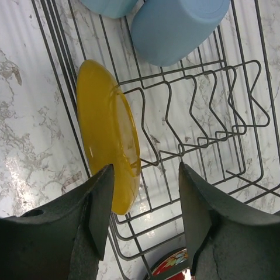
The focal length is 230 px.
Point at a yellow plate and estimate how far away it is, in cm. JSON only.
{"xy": [107, 134], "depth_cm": 17.8}
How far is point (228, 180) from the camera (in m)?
0.37
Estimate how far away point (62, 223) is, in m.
0.06
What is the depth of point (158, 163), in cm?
31.8
